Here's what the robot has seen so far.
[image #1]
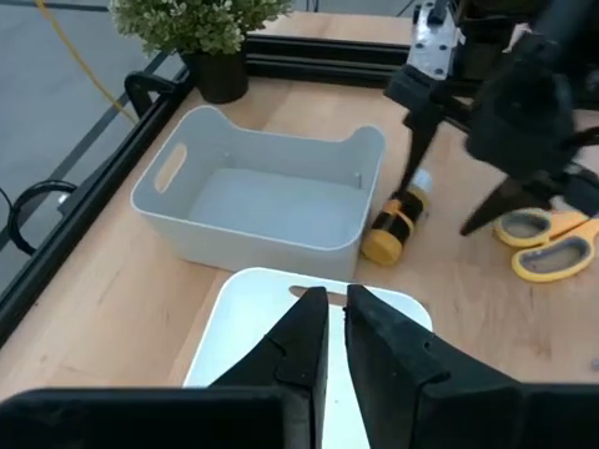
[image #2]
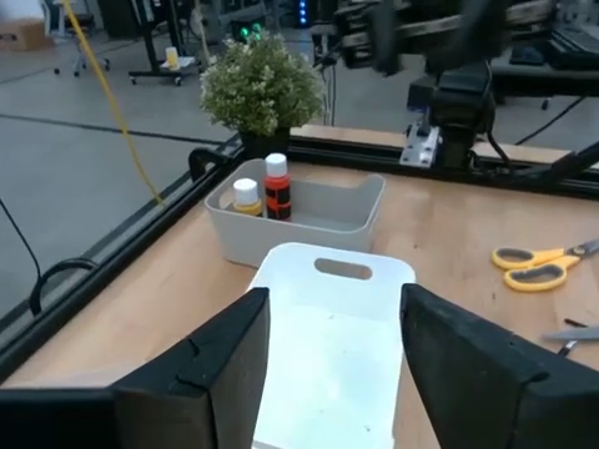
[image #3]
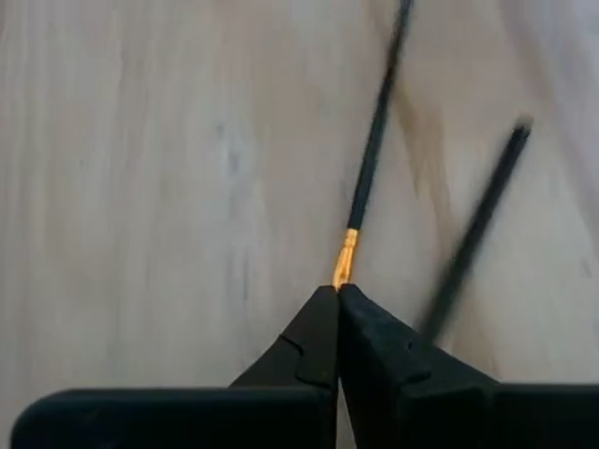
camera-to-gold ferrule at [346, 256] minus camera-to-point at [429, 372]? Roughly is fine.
5 cm
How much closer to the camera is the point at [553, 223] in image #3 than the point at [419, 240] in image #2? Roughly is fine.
42 cm
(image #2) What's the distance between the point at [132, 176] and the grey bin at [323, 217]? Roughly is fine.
231 cm
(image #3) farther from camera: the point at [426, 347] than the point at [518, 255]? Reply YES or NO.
NO
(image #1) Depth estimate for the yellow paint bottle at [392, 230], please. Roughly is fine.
35 cm
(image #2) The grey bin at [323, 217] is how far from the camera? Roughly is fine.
57 cm
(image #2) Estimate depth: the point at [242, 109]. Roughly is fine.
58 cm
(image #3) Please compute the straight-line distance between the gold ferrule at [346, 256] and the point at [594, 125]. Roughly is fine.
9 cm
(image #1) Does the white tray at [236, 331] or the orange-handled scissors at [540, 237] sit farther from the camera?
the orange-handled scissors
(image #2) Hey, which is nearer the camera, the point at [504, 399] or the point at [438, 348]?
the point at [504, 399]
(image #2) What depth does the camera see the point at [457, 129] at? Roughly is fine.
63 cm
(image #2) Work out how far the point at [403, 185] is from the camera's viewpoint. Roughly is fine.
65 cm
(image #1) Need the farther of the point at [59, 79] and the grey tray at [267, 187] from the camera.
the point at [59, 79]
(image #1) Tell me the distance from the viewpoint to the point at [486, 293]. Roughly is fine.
34 cm
